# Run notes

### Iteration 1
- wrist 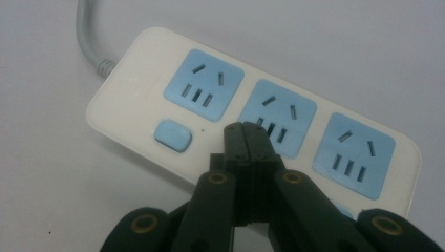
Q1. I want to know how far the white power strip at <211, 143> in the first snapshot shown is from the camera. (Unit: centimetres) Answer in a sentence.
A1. The distance between the lens and the white power strip at <211, 143> in the first snapshot shown is 11.3 cm.


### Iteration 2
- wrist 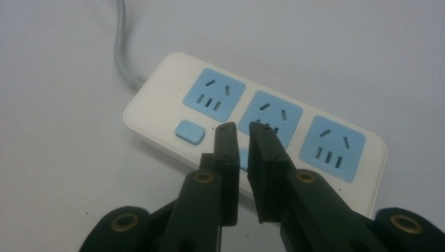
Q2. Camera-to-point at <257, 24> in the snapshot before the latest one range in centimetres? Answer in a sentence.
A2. Seen from the camera, the point at <257, 24> in the snapshot before the latest one lies at a depth of 16.8 cm.

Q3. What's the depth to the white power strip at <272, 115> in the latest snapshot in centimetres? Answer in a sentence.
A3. The camera is separated from the white power strip at <272, 115> in the latest snapshot by 15.0 cm.


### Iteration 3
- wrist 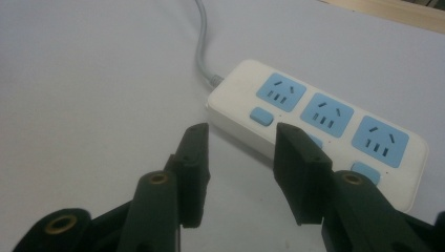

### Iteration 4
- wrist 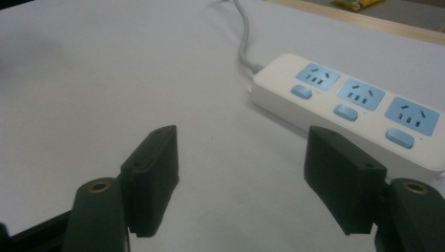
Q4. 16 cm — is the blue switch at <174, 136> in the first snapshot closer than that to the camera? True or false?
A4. true

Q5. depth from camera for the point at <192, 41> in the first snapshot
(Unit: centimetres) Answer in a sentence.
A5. The camera is separated from the point at <192, 41> in the first snapshot by 13.1 cm.

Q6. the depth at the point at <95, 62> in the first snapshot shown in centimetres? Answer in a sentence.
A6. The range from the camera to the point at <95, 62> in the first snapshot shown is 14.1 cm.

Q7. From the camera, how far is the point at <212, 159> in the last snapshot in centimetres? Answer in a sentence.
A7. The image puts the point at <212, 159> in the last snapshot at a depth of 20.0 cm.

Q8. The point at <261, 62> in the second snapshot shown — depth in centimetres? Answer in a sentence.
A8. The distance from the camera to the point at <261, 62> in the second snapshot shown is 20.3 cm.

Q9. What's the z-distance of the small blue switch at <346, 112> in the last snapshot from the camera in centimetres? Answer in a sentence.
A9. Judging by eye, the small blue switch at <346, 112> in the last snapshot is 18.8 cm from the camera.

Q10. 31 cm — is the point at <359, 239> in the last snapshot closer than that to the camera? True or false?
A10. true

